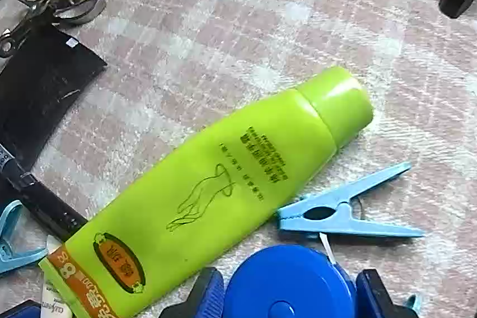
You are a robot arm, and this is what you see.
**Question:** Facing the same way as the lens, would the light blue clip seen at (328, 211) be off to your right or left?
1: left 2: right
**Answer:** 2: right

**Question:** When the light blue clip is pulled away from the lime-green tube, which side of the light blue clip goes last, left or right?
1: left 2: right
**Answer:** 1: left

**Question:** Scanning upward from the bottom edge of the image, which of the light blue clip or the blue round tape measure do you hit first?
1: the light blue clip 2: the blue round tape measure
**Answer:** 2: the blue round tape measure

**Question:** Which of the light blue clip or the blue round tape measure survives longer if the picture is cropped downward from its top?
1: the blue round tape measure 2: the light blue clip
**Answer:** 1: the blue round tape measure

